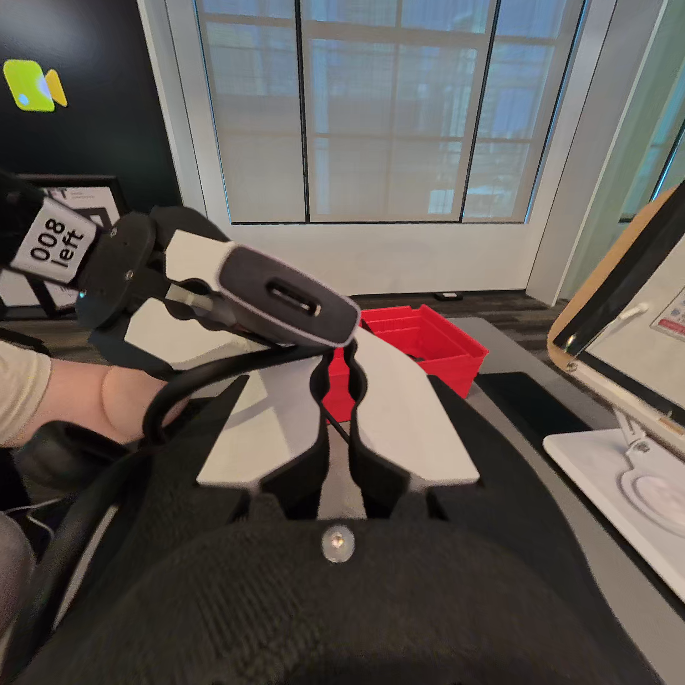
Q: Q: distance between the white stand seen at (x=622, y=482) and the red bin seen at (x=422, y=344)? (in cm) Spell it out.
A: Thirty-six centimetres
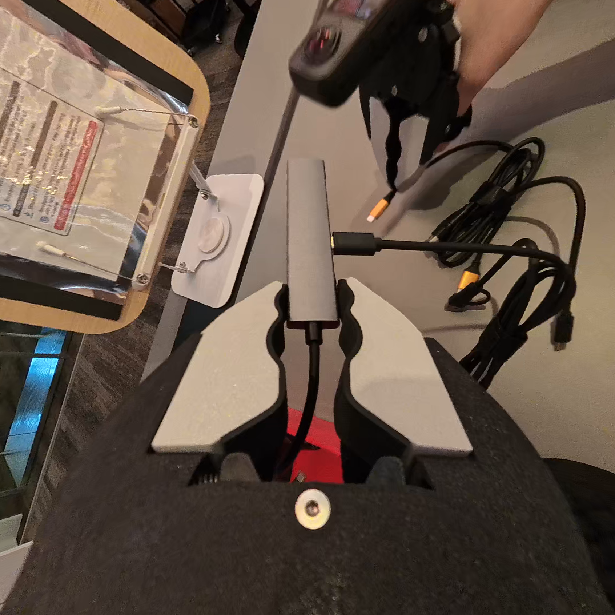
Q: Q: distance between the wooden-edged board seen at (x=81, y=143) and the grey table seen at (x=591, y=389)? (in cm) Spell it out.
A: Fifty-one centimetres
